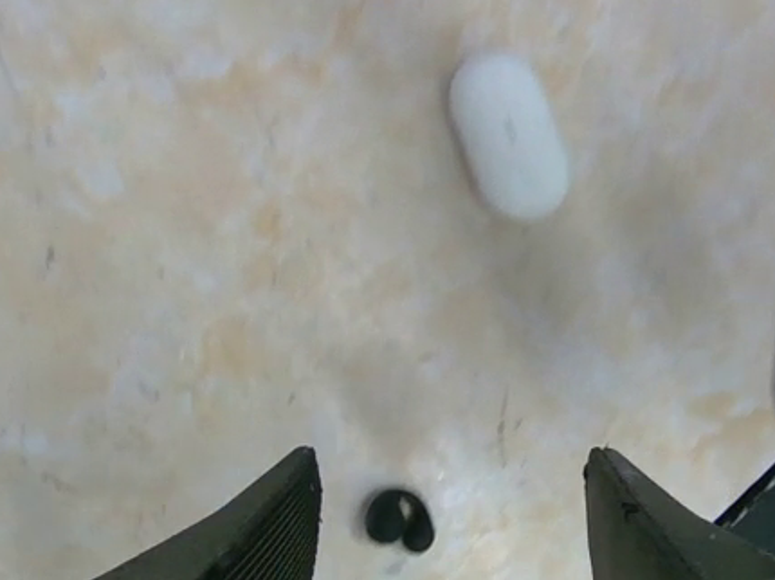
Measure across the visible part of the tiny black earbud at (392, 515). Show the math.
True span ~ 2.6 cm
Endpoints: (367, 509), (433, 527)
Span in the image = sqrt((433 - 367)**2 + (527 - 509)**2) = 68 px
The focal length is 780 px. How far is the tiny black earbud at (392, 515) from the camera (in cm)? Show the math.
Depth = focal length * true span / span in the image = 780 * 2.6 / 68 = 29.8 cm
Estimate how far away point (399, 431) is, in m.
0.293
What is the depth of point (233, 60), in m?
0.276
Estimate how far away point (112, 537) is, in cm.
24.8
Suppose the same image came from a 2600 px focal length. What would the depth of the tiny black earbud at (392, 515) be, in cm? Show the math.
Depth = focal length * true span / span in the image = 2600 * 2.6 / 68 = 99.4 cm
